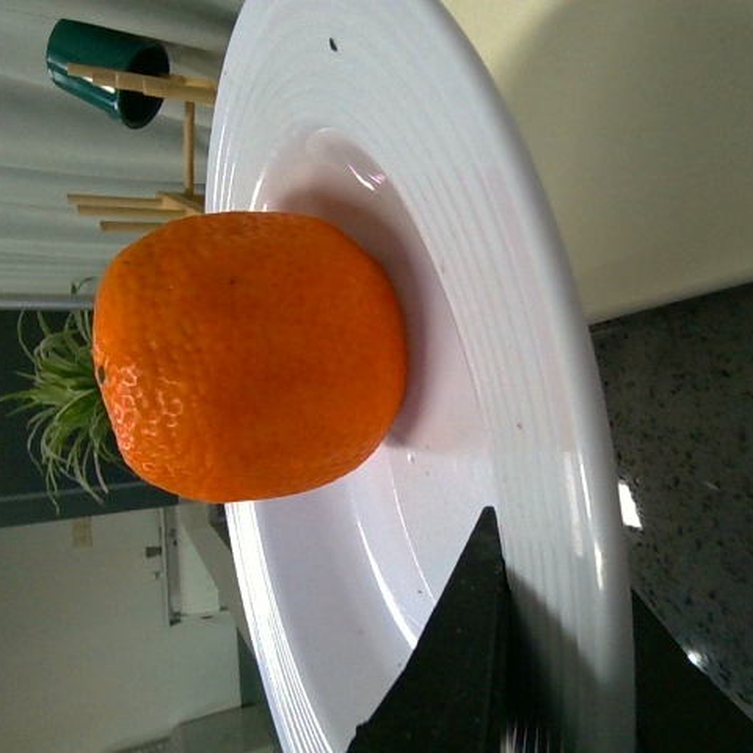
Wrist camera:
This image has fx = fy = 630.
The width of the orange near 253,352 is 6.8 cm.
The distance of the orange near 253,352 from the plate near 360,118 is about 5.1 cm.
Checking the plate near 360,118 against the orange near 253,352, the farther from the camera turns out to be the orange.
